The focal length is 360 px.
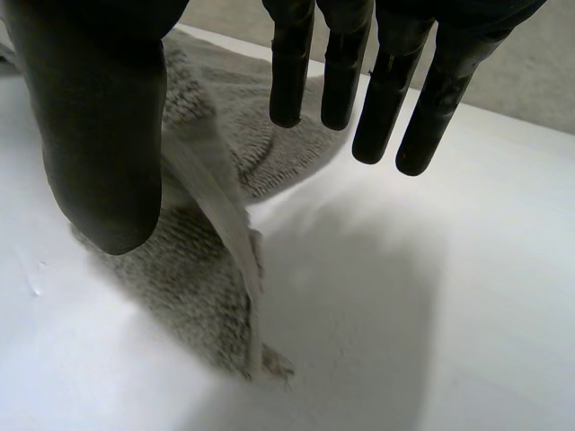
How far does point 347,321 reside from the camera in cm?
27.1

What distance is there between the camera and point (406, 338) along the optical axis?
0.869 feet

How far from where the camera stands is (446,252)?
1.077ft

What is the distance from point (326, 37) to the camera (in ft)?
2.15

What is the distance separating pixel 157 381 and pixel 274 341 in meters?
0.08

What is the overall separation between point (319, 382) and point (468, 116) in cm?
46.8

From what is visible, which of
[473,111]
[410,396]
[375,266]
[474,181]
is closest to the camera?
[410,396]

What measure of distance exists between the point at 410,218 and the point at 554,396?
0.578ft

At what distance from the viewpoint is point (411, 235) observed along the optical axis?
33.8 centimetres

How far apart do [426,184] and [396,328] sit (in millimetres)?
188

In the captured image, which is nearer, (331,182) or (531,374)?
(531,374)

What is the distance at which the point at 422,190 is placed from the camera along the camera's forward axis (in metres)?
0.39

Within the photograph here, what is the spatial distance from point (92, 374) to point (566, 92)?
0.66 m

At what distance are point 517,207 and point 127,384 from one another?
0.41 metres

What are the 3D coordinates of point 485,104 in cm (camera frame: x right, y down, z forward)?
(32.4, -17.4, 56.5)

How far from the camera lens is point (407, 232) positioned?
34.2cm

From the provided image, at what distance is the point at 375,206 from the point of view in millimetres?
361

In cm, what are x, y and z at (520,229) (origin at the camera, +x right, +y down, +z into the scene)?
(24.2, 1.7, 35.9)

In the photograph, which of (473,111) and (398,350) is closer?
(398,350)

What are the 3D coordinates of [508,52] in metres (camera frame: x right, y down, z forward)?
(0.335, -0.239, 0.523)

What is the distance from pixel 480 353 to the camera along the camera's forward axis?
26.2 cm

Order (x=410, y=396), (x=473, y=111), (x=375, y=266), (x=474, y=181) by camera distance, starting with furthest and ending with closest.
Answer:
(x=473, y=111)
(x=474, y=181)
(x=375, y=266)
(x=410, y=396)
